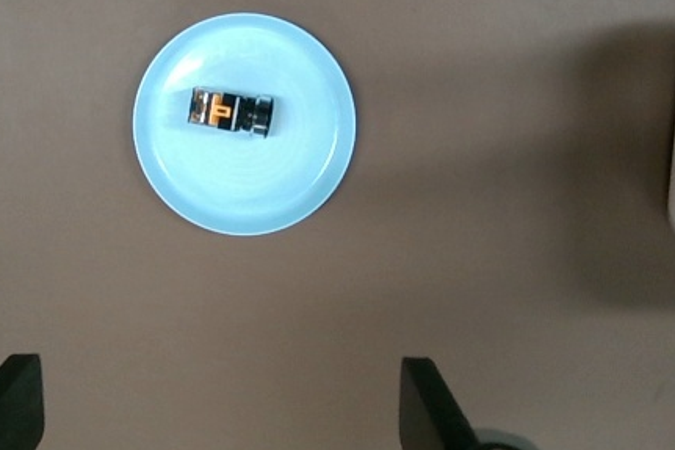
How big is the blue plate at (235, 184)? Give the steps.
True span ≈ 18.4 cm
Edge pixels: (133, 124), (354, 124)
Span in pixels = 354 − 133 = 221 px
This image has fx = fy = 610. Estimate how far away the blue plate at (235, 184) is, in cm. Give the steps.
Depth = focal length × true span ÷ span in pixels = 610 × 18.4 ÷ 221 = 50.8 cm
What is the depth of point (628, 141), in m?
0.52
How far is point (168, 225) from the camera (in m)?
0.54
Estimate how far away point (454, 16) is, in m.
0.51
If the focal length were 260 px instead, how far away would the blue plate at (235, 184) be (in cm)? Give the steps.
Depth = focal length × true span ÷ span in pixels = 260 × 18.4 ÷ 221 = 21.6 cm
